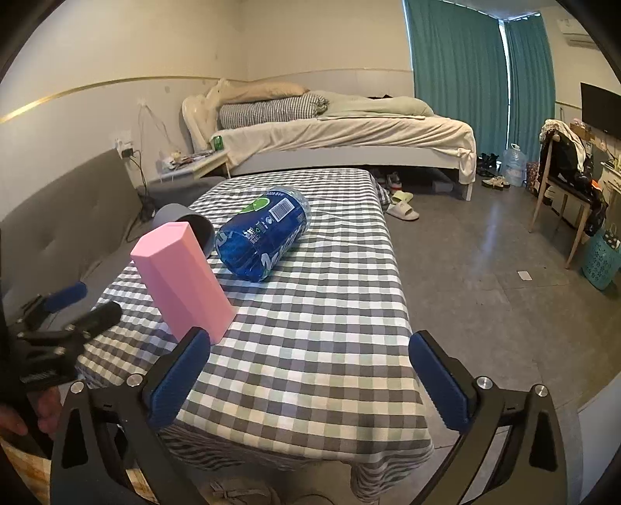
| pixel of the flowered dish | Not found |
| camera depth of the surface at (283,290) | 0.231 metres |
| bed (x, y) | (342,136) |
